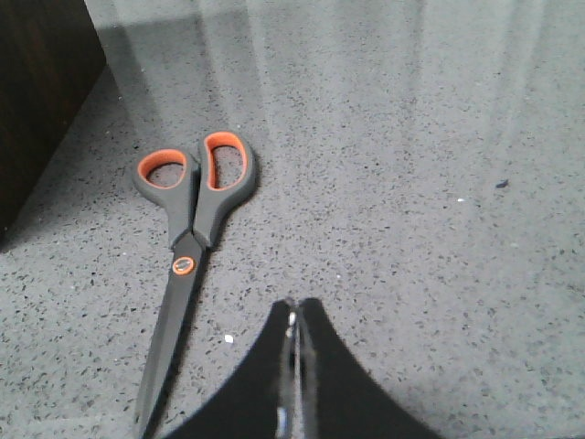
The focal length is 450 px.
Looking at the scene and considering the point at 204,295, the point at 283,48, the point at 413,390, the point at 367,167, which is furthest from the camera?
the point at 283,48

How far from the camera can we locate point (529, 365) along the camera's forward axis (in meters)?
0.180

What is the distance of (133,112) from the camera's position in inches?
14.41

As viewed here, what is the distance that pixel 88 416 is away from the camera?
0.596ft

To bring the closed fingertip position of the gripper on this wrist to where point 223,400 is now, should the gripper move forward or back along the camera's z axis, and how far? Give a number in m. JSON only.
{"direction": "back", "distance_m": 0.046}

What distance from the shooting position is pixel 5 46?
27.6cm

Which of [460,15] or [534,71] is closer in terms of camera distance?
[534,71]

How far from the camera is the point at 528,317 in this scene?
0.643 feet

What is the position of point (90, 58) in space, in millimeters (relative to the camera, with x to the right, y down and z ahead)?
(-180, -133, 397)

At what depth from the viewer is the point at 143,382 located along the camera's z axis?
18.5 centimetres

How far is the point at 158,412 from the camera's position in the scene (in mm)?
180

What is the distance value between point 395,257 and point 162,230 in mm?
132

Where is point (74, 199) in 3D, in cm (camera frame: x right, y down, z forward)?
(-14.1, -0.6, 28.7)

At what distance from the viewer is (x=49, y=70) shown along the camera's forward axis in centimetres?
32.5

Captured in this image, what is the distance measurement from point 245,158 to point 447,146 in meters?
0.132

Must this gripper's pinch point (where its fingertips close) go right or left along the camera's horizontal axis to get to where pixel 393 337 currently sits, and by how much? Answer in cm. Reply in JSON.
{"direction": "right", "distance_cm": 4.2}

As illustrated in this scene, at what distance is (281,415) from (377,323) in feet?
0.461

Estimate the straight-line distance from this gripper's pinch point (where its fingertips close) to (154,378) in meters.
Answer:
0.097

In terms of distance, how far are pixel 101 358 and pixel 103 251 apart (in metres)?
0.069

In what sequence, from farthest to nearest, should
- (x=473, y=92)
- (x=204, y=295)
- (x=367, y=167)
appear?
(x=473, y=92)
(x=367, y=167)
(x=204, y=295)

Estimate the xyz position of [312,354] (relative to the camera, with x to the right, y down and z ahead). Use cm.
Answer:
(0.3, 2.7, 8.5)

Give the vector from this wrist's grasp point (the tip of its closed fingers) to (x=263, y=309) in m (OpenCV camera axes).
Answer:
(-0.016, 0.015, 0.094)

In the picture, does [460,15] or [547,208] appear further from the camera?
[460,15]

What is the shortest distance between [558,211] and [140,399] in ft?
0.735

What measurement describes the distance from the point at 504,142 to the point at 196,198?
0.199 metres

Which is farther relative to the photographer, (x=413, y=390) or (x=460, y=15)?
(x=460, y=15)

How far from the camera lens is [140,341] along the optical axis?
20.6cm
